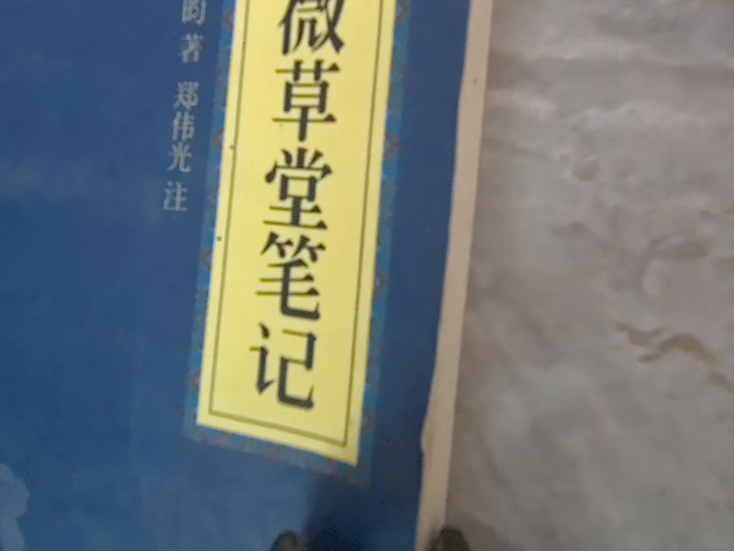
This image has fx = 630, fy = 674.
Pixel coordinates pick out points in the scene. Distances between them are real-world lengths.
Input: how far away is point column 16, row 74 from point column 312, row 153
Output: 7.3 centimeters
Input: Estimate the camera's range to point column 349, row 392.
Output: 9.9 centimeters
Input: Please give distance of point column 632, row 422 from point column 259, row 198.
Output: 6.7 centimeters
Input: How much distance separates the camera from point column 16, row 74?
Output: 12.9 centimeters
